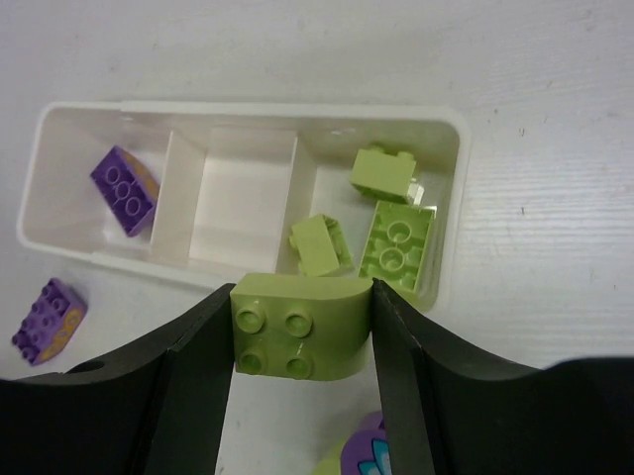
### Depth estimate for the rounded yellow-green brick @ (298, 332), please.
Maybe 12.3 centimeters.

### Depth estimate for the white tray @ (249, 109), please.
Maybe 20.3 centimeters.

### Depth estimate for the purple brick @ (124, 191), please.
Maybe 27.8 centimeters.

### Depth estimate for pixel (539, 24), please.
Maybe 21.9 centimeters.

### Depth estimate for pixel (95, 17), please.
Maybe 33.9 centimeters.

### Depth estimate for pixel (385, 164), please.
Maybe 20.3 centimeters.

